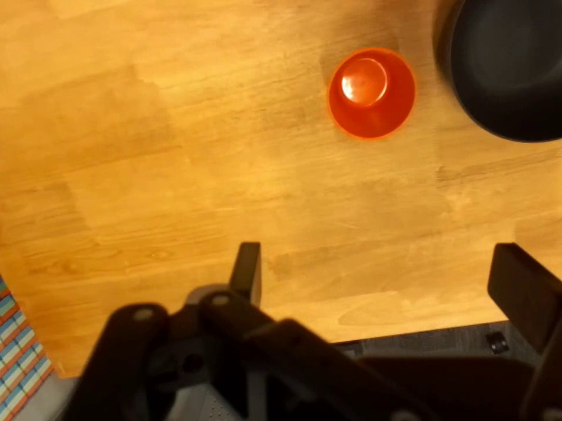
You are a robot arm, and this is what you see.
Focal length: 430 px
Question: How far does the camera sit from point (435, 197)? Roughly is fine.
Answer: Looks like 0.48 m.

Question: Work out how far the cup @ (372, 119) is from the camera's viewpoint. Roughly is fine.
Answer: Its depth is about 0.42 m.

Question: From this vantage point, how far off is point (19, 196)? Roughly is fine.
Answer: Roughly 0.55 m.

